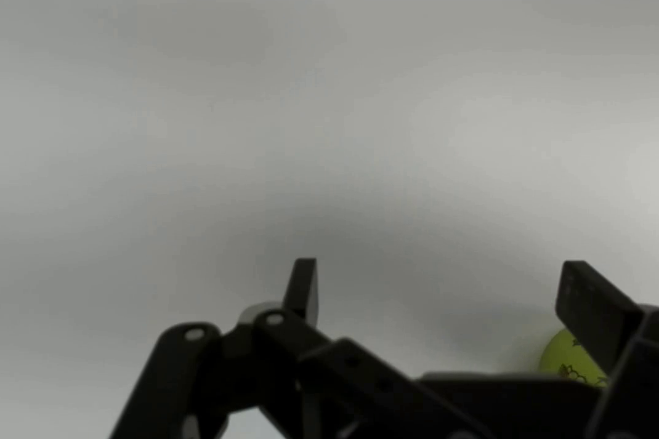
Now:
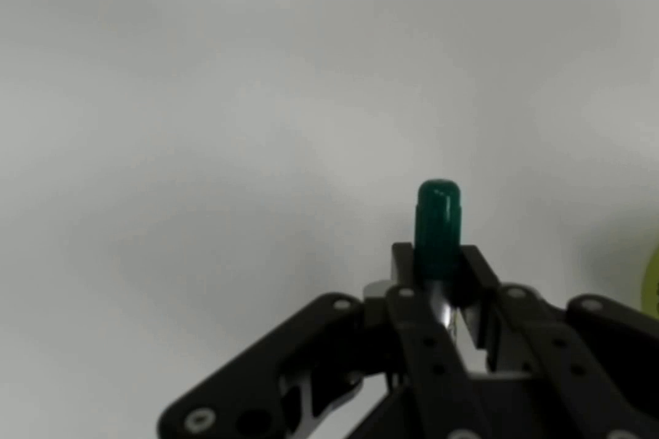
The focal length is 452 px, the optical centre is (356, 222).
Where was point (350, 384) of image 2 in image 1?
on the gripper
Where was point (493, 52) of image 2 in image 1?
[421, 279]
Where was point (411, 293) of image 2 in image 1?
on the gripper
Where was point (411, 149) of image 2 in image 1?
[388, 345]
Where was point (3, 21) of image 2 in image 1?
[107, 342]
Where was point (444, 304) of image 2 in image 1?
moved
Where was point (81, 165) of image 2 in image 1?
hidden
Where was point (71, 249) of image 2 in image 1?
out of view
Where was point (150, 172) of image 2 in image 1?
hidden
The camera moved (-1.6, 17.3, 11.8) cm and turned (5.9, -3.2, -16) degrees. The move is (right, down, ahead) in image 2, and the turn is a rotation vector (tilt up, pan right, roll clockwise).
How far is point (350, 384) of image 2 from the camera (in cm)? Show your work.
Match in image 1: it moves with the camera, so can't triangulate
Depth by eye ≈ 12.3 cm
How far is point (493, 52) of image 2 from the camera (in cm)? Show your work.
Match in image 1: (421, 279)
Lens distortion: small
Corrected for the turn = (421, 279) rotated by (-5.9, 3.2, 16) degrees = (423, 347)
Shift in y = 347 - 52 = 295 px
Pixels from centre = 347 - 222 = 125 px
Depth = (focal length * move down - pixels from centre * move ahead) / shift = (452 * 17.3 - 125 * 11.8) / 295 = (7819.6 - 1475) / 295 = 6344.6 / 295 = 21.5 cm
